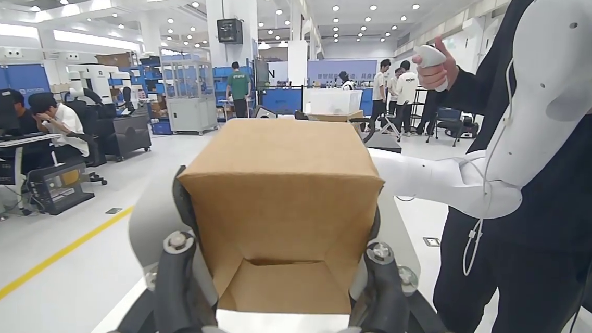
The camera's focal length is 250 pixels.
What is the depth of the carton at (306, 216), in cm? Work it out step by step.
Actual size ≈ 7.3 cm
Edges: (195, 213), (374, 218)
Apparent size = sqrt((374 - 195)^2 + (218 - 213)^2) = 179 px
Depth = focal length * actual size / apparent size = 250 * 7.3 / 179 = 10.2 cm
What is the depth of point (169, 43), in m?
6.362
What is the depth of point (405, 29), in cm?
712.3
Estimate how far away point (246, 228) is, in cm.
10.6
